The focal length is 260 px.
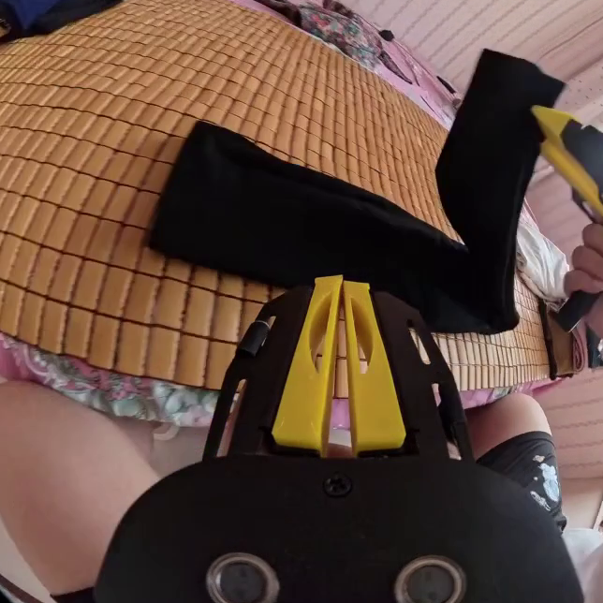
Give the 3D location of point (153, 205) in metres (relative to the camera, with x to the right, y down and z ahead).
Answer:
(-0.140, -0.083, 0.215)

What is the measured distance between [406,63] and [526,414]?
4.525 feet

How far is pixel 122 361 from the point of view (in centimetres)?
17.5

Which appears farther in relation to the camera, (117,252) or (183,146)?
(183,146)

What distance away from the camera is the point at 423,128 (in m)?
0.576

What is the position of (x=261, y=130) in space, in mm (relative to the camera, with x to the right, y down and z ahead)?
(-60, -220, 301)

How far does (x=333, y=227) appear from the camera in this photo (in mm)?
288

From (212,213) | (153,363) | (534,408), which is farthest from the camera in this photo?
(534,408)

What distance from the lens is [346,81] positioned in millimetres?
466

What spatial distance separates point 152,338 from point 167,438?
0.098 metres

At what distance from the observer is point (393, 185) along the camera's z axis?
40.6 cm

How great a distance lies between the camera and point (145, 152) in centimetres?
22.2

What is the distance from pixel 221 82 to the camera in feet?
0.969

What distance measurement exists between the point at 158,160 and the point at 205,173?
0.182 ft

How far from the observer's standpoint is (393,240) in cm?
31.6

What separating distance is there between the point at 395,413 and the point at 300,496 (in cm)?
3.4

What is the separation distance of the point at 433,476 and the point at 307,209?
270mm

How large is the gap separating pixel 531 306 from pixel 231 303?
2.553 ft

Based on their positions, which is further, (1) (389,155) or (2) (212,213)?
(1) (389,155)

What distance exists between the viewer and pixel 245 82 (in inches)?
12.45

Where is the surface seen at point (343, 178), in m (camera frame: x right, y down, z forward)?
(0.055, -0.173, 0.342)

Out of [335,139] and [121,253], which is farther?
[335,139]

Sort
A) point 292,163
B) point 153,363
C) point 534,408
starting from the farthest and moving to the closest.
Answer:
point 534,408 → point 292,163 → point 153,363
